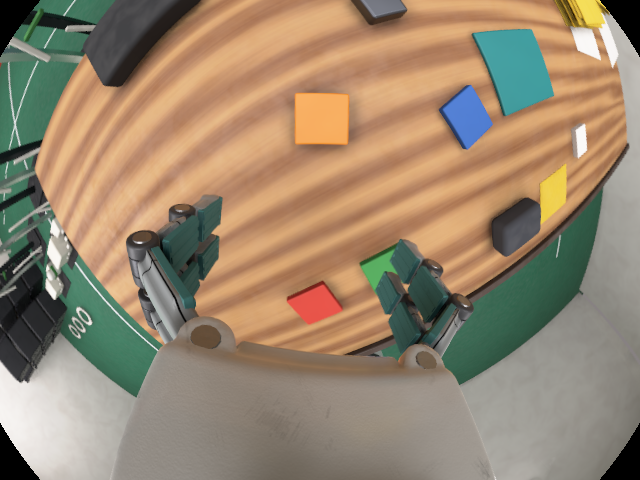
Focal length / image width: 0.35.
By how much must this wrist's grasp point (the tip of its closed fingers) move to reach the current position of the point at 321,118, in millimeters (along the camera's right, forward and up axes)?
(11, 105, 161)

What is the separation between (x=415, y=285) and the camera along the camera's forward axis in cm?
11.8

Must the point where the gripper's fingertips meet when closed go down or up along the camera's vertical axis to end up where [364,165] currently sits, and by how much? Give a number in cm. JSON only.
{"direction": "up", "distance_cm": 11.4}

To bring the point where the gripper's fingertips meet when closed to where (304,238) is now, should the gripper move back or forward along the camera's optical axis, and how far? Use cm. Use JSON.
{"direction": "forward", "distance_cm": 20.5}

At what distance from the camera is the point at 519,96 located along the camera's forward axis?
228mm

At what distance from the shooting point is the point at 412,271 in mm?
128

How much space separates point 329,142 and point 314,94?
67 mm

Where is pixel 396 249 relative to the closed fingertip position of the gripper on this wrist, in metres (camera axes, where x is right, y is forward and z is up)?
(0.062, 0.000, -0.001)

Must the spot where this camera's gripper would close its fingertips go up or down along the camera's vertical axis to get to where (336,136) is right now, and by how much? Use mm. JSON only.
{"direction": "up", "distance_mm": 140}

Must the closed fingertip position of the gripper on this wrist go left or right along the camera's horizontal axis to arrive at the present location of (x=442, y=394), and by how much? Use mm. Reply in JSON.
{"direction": "right", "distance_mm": 41}

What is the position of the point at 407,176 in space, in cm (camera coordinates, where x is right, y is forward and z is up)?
(13.4, 31.4, 9.7)

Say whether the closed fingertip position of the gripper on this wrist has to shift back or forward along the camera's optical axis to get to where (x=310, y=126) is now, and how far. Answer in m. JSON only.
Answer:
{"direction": "forward", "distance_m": 0.110}

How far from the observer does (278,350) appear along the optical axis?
52 millimetres

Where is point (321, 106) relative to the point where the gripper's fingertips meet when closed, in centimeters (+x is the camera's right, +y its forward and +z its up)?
(1.1, 9.8, 17.5)

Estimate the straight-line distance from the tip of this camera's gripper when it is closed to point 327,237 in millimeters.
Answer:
208

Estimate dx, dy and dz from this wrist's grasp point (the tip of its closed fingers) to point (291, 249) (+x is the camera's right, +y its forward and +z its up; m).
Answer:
(-0.038, 0.214, -0.010)

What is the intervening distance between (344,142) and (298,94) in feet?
0.287

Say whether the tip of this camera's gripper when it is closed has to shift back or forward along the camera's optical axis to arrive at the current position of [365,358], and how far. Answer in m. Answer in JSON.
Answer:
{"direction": "back", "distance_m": 0.092}

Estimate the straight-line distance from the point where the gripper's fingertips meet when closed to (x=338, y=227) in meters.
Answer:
0.205

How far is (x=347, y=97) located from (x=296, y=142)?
9.0 centimetres
